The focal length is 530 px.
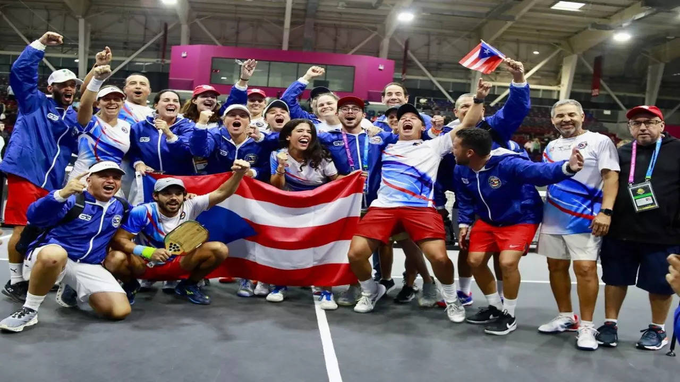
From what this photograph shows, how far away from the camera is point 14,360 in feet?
9.88

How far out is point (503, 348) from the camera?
146 inches

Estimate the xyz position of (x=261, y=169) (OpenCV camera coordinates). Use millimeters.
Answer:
(-760, -207, 5070)

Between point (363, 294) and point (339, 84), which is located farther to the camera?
point (339, 84)

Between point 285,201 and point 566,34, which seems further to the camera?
point 566,34

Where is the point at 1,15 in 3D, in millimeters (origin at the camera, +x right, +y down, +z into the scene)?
(-14006, -7295, 21797)

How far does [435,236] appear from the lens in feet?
14.1

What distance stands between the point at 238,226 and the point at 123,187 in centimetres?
114

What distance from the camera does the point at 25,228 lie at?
3869mm

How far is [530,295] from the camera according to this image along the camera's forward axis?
17.6ft

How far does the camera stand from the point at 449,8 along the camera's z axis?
1991cm

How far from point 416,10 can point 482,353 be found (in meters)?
17.4

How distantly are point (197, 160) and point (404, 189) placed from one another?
1.99 m

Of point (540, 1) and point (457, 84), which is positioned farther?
point (457, 84)

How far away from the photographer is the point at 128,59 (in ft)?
73.3

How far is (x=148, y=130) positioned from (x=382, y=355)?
9.44ft

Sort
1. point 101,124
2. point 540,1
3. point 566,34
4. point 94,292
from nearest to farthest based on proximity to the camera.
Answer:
point 94,292, point 101,124, point 540,1, point 566,34

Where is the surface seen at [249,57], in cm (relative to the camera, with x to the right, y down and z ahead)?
(-345, -509, 2005)

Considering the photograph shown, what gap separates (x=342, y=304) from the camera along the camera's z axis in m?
4.66

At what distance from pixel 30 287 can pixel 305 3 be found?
1847 centimetres

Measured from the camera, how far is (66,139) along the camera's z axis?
4.55 m

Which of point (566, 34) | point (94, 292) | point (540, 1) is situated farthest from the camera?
point (566, 34)

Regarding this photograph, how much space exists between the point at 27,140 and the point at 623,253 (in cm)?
481
